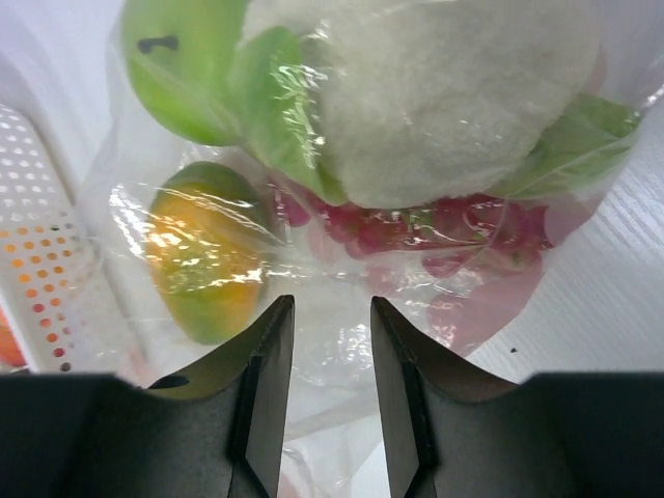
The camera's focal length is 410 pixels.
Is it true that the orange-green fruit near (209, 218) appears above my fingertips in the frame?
Yes.

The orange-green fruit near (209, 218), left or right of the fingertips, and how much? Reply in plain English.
Around 2.4 in to the left.

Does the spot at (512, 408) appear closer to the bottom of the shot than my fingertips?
Yes.

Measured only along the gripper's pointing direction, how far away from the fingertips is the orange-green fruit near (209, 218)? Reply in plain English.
2.3 in from the fingertips.

